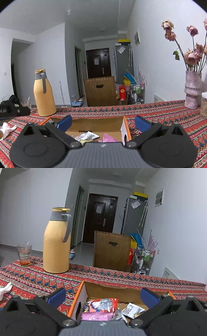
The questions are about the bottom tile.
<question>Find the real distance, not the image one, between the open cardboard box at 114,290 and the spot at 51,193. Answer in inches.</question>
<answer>Just about 110.8 inches.</answer>
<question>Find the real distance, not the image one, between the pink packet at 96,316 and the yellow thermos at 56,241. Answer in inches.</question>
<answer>Just about 14.6 inches.</answer>
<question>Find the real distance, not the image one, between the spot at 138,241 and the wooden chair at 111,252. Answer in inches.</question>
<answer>Just about 63.6 inches.</answer>
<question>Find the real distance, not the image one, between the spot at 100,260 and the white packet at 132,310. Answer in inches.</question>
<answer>Just about 33.0 inches.</answer>
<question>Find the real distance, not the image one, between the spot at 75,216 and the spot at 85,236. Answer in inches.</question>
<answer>Just about 56.0 inches.</answer>
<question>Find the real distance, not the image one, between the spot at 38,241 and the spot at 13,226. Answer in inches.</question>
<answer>Just about 40.2 inches.</answer>
